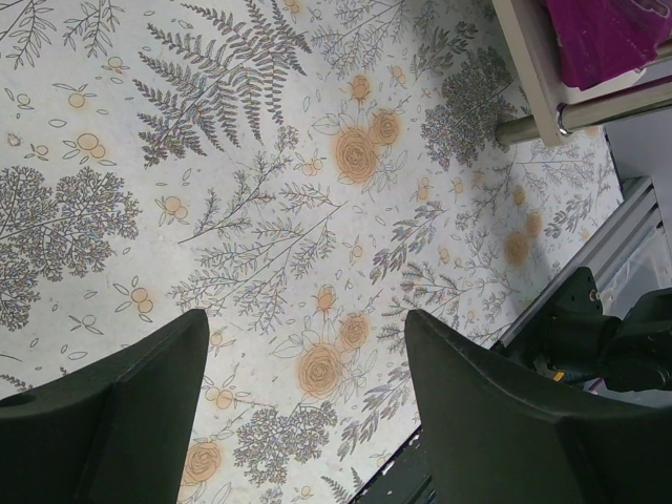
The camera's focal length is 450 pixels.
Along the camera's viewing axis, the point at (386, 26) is 387 mm out.
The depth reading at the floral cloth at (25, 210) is 240 mm.
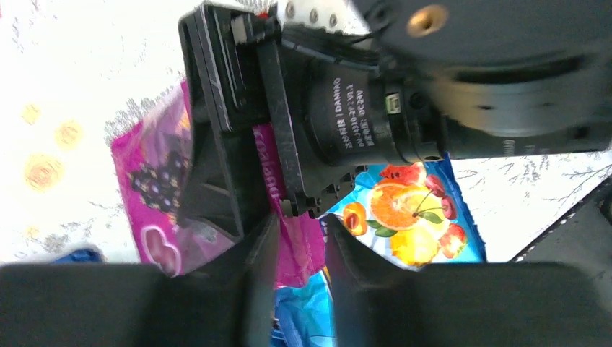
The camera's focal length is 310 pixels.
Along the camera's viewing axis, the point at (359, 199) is 269 mm out.
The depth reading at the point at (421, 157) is 124 mm.
